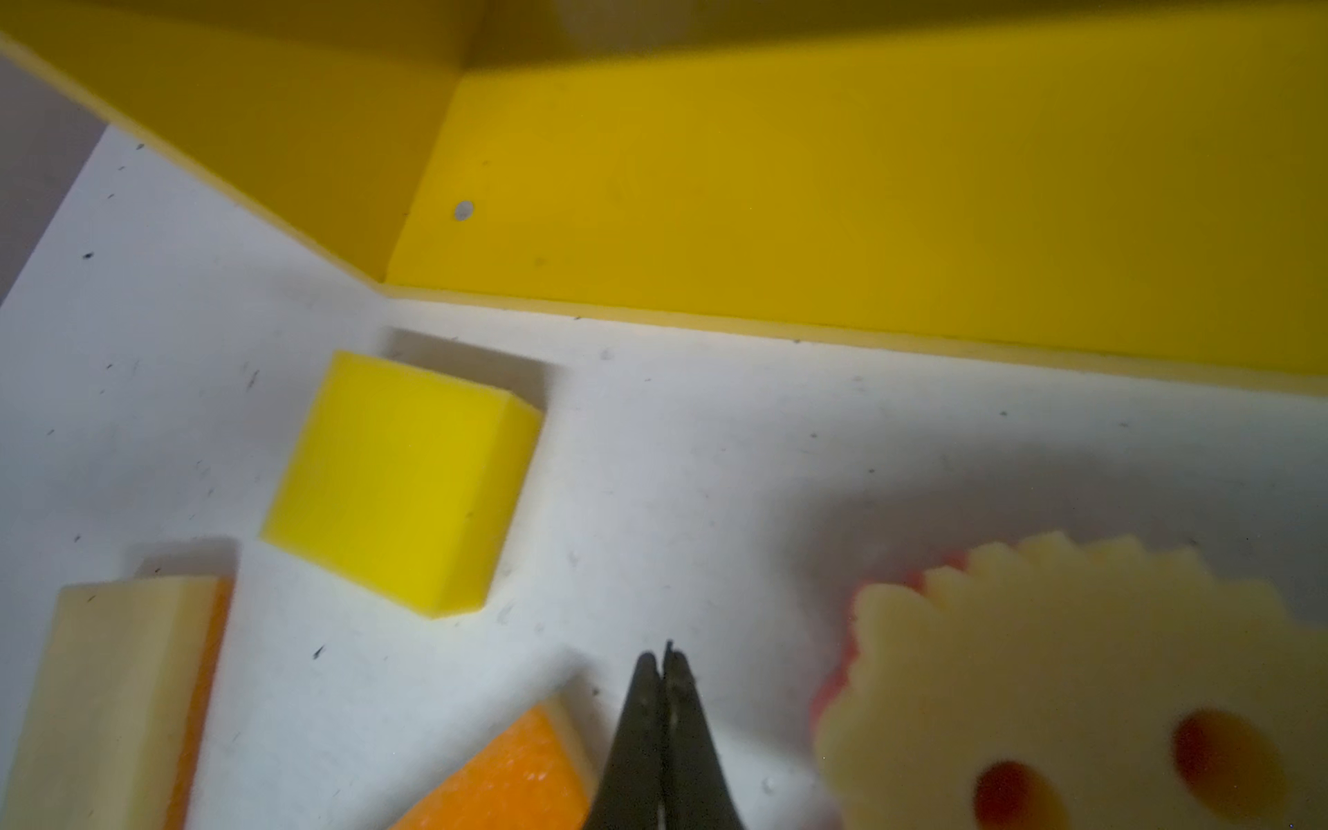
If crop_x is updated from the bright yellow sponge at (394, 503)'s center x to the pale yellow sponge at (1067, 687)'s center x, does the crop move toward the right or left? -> right
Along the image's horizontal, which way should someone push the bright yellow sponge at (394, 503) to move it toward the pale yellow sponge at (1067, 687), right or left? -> right
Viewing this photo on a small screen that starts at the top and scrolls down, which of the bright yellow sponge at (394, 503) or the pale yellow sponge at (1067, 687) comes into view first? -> the bright yellow sponge
